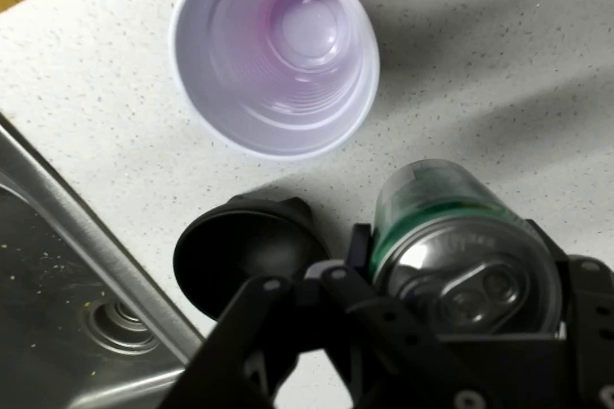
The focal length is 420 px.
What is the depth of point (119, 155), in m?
0.337
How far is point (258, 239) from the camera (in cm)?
31.6
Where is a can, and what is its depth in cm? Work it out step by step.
Pixel: (461, 262)
Endpoints: (373, 246), (545, 246)
Size in pixels = 545 - 373 = 172 px
Physical size: about 5.0 cm
Distance = focal length * physical size / size in pixels = 420 * 5.0 / 172 = 12.2 cm
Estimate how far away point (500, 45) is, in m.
0.290
